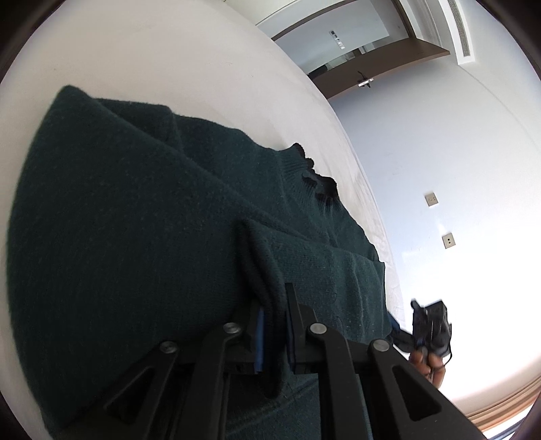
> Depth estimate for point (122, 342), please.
roughly 6.0 cm
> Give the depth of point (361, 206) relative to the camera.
roughly 49.4 cm
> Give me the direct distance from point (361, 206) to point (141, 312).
roughly 52.3 cm
